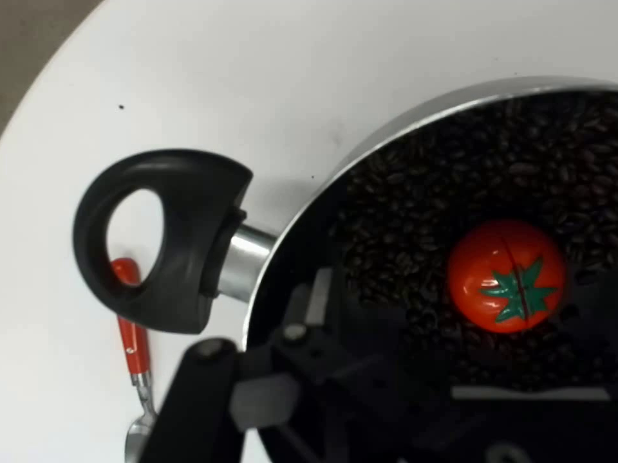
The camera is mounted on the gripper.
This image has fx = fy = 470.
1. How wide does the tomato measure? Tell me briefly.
58 mm wide.
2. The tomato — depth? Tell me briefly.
Close to 227 mm.
